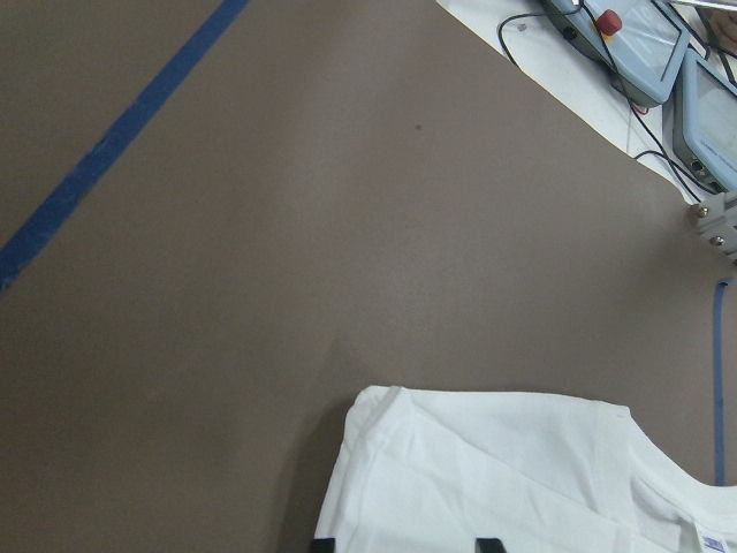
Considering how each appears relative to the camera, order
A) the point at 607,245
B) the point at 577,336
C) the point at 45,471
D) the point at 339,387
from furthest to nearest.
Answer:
the point at 607,245 → the point at 577,336 → the point at 339,387 → the point at 45,471

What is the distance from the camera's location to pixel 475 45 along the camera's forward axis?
1.245ft

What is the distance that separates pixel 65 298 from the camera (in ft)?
0.636

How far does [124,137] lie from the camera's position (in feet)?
0.745

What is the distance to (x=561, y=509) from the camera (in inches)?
10.60

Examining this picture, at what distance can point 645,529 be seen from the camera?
11.52 inches

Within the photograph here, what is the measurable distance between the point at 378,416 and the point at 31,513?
0.131m

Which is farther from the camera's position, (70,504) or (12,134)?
(12,134)

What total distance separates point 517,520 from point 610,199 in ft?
0.804

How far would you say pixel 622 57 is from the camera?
65.4 cm

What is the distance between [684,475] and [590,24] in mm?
533

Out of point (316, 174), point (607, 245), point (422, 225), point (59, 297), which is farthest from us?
point (607, 245)

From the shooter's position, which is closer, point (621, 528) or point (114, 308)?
point (114, 308)

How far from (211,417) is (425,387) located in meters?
0.102

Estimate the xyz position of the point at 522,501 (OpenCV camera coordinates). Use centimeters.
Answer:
(7.4, 10.8, 26.0)

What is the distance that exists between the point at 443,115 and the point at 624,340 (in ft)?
0.602

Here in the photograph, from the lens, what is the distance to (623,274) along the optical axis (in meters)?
0.367

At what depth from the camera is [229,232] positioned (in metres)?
0.235

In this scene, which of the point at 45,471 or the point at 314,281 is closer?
the point at 45,471

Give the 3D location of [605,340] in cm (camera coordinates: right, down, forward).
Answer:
(14.7, 3.8, 33.4)

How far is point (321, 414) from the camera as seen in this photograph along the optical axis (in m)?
0.226

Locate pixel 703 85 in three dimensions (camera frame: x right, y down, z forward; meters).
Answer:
(0.471, -0.273, 0.752)

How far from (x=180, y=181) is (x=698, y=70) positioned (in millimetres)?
812
